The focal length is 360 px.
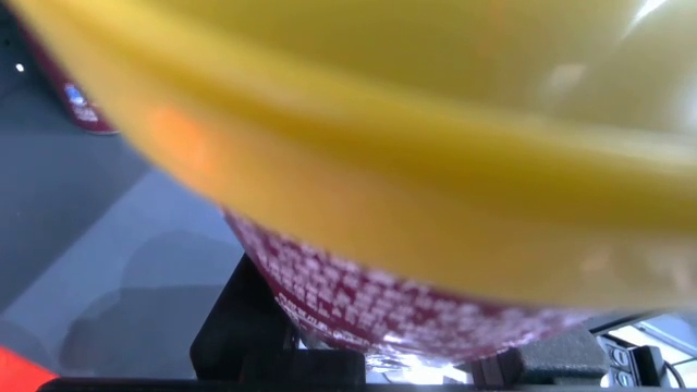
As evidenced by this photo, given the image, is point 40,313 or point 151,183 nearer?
point 40,313

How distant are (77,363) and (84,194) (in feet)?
0.440

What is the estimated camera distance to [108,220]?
279mm

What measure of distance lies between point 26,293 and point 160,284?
0.079 meters

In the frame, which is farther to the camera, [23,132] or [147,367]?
[23,132]

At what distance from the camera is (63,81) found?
0.925 ft

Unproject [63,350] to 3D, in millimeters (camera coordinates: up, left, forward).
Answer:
(-93, 175, 220)

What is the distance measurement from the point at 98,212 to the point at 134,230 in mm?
32

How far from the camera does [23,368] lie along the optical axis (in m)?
0.207

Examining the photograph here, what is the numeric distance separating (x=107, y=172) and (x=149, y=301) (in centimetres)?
12.8

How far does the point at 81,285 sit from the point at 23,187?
0.103 m

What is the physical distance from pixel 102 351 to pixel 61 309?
0.041 meters

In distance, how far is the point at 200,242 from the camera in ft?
0.947

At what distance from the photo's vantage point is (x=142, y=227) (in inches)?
11.14

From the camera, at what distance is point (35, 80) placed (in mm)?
346

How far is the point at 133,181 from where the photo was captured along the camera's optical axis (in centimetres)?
30.7

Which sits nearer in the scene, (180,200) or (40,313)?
(40,313)

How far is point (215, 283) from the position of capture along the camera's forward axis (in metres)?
0.271

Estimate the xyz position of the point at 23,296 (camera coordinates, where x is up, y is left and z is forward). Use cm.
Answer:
(-6.3, 21.1, 23.2)

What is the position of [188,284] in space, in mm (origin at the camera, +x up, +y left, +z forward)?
(-63, 117, 266)

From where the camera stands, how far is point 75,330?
0.228 meters
